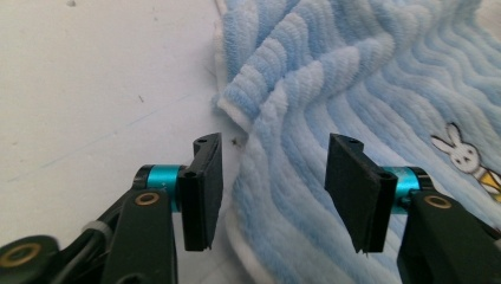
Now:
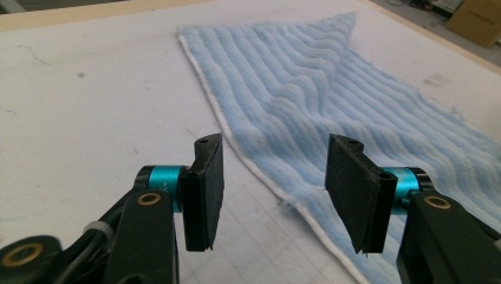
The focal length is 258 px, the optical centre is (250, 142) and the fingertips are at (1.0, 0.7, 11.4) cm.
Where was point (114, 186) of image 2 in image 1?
[112, 144]
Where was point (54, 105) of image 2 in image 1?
[39, 42]
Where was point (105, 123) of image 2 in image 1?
[102, 63]
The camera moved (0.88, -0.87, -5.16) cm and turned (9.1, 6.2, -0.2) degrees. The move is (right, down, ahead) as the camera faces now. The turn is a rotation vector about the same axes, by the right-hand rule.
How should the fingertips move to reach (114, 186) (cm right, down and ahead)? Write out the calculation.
In image 1: (112, 144)
Lens distortion: small
Without the rotation = (112, 144) rotated by (-9.1, -6.2, 0.2) degrees = (71, 186)
Disparity in x = 71 - 114 = -43 px
Pixels from centre = 71 - 250 = -179 px
Depth = (focal length * move right - pixels from centre * move ahead) / disparity = (258 * 0.88 - (-179) * (-5.16)) / (-43) = (227.04 - 923.64) / (-43) = -696.6 / (-43) = 16.2 cm
Right of the camera ~ -8.7 cm
Down from the camera ~ 2.8 cm
From the fingertips = (right, down, depth) - fingertips = (-8.7, 2.8, 16.2) - (1.0, 0.7, 11.4) = (-9.7, 2.1, 4.8) cm
Between the fingers? no
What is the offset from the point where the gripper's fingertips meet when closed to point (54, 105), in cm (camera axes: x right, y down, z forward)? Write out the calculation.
In image 1: (39, 42)
Lens distortion: small
Without the rotation = (39, 42) rotated by (-9.1, -6.2, 0.2) degrees = (1, 79)
Disparity in x = 1 - 54 = -53 px
Pixels from centre = 1 - 250 = -249 px
Depth = (focal length * move right - pixels from centre * move ahead) / disparity = (258 * 0.88 - (-249) * (-5.16)) / (-53) = (227.04 - 1284.84) / (-53) = -1057.8 / (-53) = 20.0 cm
Right of the camera ~ -15.4 cm
Down from the camera ~ -2.8 cm
From the fingertips = (right, down, depth) - fingertips = (-15.4, -2.8, 20.0) - (1.0, 0.7, 11.4) = (-16.4, -3.5, 8.6) cm
Between the fingers? no
